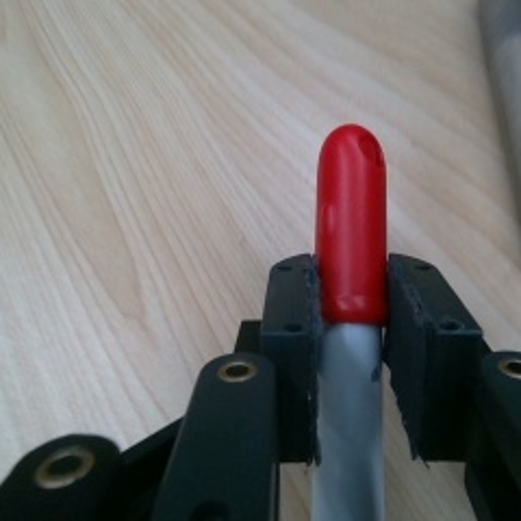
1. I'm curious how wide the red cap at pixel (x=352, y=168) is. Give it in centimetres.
1.5
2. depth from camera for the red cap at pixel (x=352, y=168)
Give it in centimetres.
10.6
